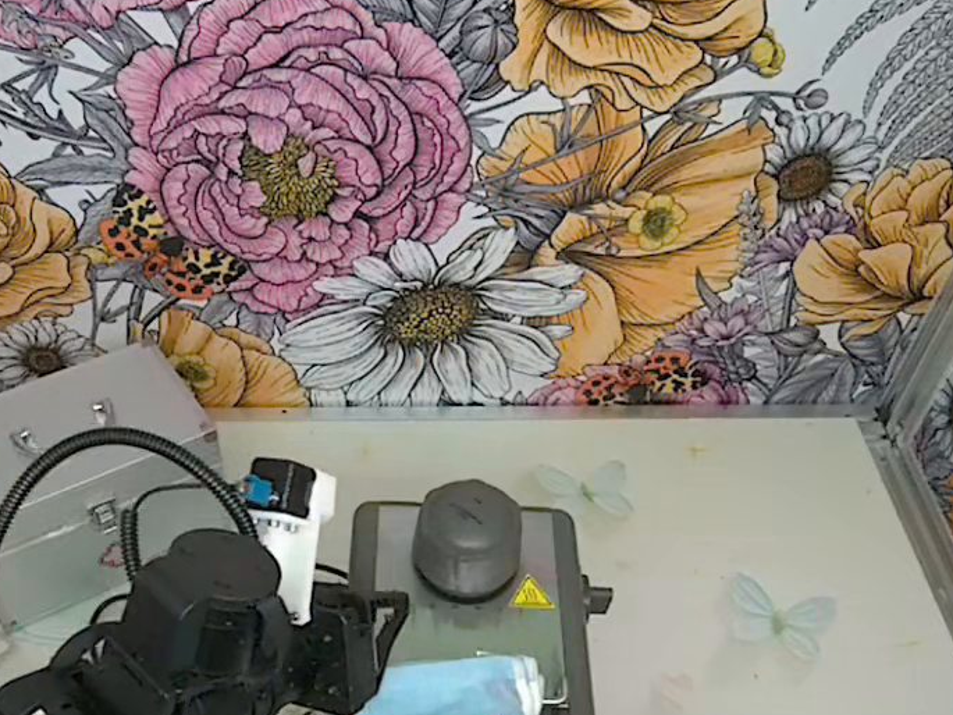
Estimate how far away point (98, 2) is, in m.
0.911
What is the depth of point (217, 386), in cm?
125.9
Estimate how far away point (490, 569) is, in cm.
74.7
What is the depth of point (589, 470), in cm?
119.8
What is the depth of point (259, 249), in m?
1.103
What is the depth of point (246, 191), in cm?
105.1
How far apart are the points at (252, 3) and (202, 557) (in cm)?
60.9
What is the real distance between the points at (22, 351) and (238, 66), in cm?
43.7
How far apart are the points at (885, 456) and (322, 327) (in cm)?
67.3
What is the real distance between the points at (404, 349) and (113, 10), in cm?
47.1
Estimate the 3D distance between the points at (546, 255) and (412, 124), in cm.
20.5
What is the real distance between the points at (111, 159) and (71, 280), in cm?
16.1
